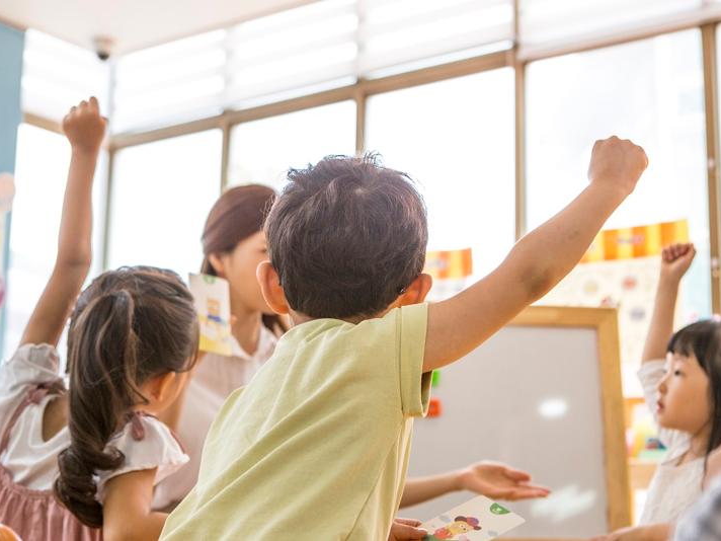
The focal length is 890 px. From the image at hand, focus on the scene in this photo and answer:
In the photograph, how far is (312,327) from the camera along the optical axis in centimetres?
102

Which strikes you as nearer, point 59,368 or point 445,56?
point 59,368

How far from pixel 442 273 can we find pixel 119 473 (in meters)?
3.44

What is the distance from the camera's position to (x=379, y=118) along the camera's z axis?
548cm

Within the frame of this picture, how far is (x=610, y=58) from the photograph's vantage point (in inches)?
185

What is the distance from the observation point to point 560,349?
2.55 meters

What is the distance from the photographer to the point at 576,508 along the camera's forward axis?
242cm

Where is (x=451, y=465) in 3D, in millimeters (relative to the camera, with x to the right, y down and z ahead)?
(253, 544, 2490)

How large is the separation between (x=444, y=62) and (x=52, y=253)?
2.99m

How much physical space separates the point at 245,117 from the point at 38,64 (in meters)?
1.42

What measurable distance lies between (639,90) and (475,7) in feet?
3.55

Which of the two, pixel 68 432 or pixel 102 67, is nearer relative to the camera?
pixel 68 432

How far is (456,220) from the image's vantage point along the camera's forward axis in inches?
198

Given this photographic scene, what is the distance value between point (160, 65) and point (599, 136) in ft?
10.6

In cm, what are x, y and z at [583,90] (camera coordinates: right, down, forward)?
(120, -96, 477)

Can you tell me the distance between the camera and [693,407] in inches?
83.5

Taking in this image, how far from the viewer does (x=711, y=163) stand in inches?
168

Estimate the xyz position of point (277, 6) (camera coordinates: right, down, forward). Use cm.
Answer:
(-49, -158, 536)

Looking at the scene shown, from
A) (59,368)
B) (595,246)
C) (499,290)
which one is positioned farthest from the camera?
(595,246)

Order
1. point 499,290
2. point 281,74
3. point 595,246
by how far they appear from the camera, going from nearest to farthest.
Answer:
point 499,290, point 595,246, point 281,74

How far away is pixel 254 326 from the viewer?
215cm

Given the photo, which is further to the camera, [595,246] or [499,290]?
[595,246]

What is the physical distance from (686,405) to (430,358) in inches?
56.1
